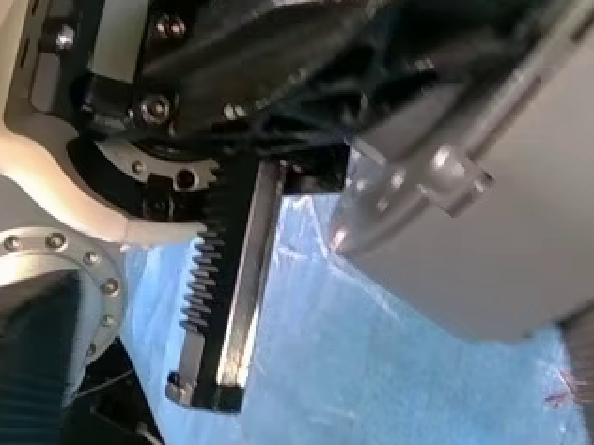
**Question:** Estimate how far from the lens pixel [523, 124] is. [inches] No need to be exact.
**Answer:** 3 inches

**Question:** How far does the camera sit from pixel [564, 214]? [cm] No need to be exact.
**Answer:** 9 centimeters

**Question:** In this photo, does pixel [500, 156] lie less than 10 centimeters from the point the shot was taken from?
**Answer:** yes

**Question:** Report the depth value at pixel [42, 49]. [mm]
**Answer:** 114 millimeters

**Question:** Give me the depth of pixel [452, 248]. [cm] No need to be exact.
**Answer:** 10 centimeters

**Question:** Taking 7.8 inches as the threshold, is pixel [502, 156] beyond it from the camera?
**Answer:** no

